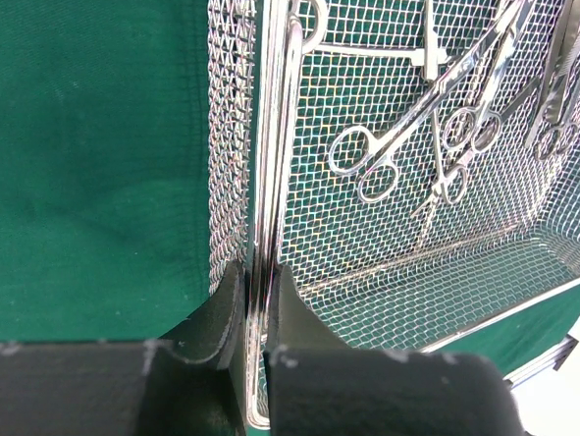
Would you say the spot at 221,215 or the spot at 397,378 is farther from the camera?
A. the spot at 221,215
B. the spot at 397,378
A
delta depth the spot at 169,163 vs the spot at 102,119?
22 mm.
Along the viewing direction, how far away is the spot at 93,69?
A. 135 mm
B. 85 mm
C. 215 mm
A
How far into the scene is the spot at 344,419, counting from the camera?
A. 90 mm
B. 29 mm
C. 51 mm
B
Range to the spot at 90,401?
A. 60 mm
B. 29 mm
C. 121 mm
B
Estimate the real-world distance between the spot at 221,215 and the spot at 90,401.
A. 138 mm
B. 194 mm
A
